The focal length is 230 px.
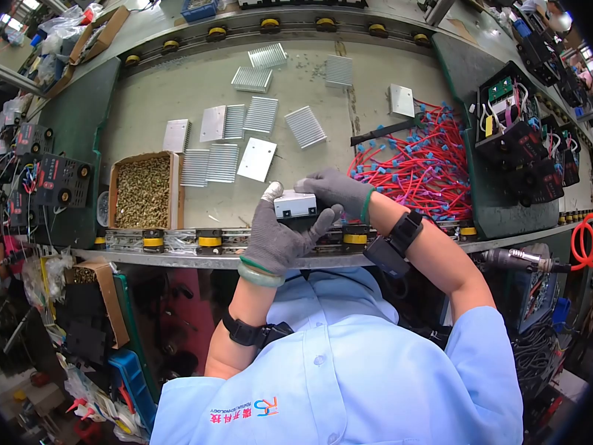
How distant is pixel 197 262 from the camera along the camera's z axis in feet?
1.33

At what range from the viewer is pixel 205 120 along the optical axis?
1.471 ft

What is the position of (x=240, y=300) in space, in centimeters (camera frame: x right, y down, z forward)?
(-8.0, 11.3, 30.7)

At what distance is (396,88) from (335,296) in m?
0.51

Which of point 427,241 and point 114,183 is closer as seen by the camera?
point 427,241

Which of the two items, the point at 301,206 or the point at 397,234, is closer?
the point at 397,234

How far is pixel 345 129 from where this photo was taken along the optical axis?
47.6 cm

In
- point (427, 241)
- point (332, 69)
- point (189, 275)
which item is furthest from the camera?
point (189, 275)

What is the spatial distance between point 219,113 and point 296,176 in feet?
0.74

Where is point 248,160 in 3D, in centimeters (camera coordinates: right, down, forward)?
(-10.0, -12.9, 45.6)

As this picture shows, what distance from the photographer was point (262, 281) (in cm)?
29.8

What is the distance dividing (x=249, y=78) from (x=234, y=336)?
0.53 meters

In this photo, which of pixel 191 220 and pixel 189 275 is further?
pixel 189 275

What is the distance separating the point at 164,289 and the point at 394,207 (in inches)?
30.81

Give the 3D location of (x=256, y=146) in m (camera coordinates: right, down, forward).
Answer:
(-0.084, -0.160, 0.457)

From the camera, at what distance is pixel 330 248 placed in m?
0.45

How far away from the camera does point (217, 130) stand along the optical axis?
1.458 feet

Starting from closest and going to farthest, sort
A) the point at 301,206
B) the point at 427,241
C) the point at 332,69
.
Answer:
1. the point at 427,241
2. the point at 301,206
3. the point at 332,69

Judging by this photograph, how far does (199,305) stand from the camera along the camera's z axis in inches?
32.64

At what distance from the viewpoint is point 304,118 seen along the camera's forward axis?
1.497ft

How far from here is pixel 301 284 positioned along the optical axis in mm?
477

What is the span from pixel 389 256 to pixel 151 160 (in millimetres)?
547

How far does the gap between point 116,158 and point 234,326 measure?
0.59m
